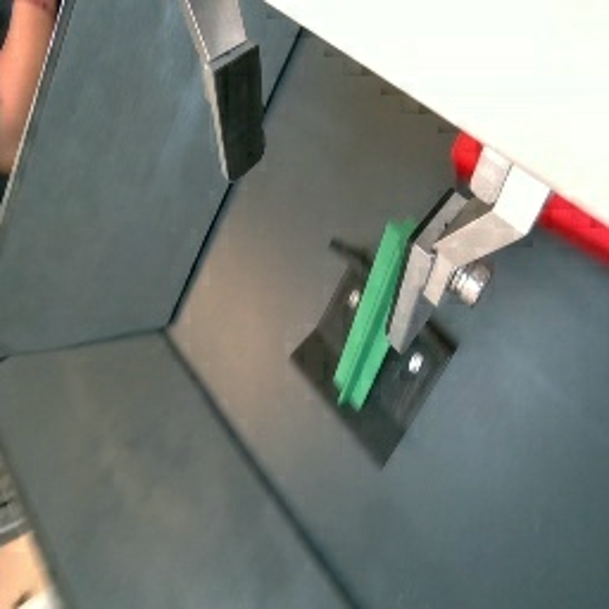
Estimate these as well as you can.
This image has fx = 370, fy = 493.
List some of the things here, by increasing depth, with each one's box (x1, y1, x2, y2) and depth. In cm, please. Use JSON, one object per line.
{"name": "red object", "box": [452, 133, 609, 264], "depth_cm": 25.9}
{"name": "green plastic part", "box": [333, 219, 416, 409], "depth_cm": 31.3}
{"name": "black mounting plate", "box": [293, 259, 454, 466], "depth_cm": 35.7}

